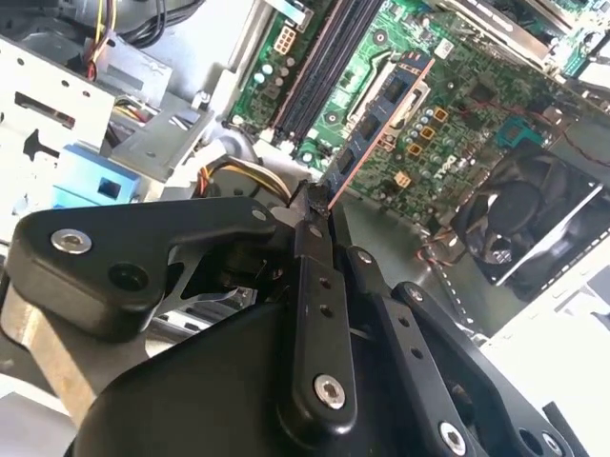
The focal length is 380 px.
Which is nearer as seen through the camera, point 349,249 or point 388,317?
point 388,317

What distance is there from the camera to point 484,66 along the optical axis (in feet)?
1.054

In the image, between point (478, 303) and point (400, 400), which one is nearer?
point (400, 400)

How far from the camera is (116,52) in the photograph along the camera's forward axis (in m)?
0.271

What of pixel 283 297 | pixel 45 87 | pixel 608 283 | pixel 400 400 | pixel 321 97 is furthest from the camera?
pixel 608 283

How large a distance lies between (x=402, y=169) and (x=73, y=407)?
0.346 meters

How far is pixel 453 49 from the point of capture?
1.028 feet

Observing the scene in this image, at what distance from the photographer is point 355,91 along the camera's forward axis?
33.0 centimetres

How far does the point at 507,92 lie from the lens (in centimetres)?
33.2

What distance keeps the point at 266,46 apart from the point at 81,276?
29.2cm

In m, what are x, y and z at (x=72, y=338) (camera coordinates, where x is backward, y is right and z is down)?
(-0.064, -0.040, 0.019)

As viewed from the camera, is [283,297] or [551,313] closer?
[283,297]

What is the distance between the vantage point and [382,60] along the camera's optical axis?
1.040 ft

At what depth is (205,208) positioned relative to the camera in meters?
0.101

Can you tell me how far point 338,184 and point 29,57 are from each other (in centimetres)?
16.1

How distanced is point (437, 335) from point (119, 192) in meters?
0.180

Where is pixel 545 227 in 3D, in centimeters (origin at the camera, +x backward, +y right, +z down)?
(-24.7, 16.0, 0.0)

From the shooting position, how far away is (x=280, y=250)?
11.3 centimetres

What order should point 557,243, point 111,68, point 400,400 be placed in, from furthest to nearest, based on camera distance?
point 111,68 → point 557,243 → point 400,400

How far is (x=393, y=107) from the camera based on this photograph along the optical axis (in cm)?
13.8

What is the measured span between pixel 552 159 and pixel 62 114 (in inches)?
12.33

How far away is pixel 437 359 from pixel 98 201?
193mm

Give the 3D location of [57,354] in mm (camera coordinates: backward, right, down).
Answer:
(-63, -42, 22)
